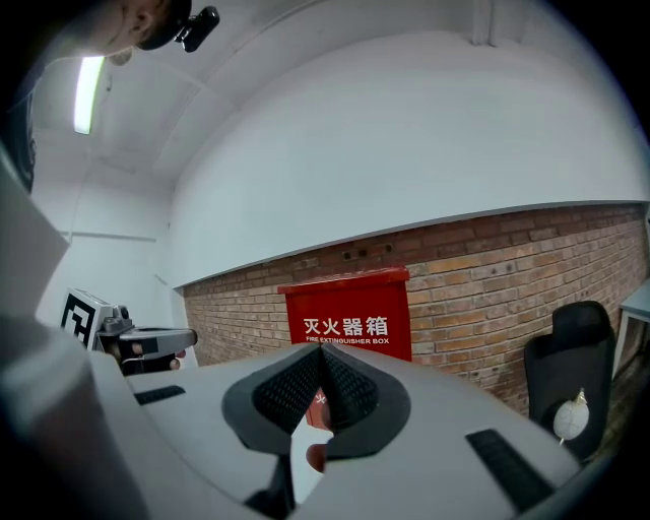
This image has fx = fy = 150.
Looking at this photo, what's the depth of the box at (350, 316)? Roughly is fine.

35 centimetres

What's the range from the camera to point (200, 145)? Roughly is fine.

138 centimetres

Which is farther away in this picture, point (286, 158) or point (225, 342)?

Point (225, 342)

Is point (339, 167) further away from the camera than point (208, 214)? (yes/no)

No

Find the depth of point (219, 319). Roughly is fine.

115 centimetres

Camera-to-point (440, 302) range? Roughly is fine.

54 centimetres

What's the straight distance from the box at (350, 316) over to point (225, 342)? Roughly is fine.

133 centimetres

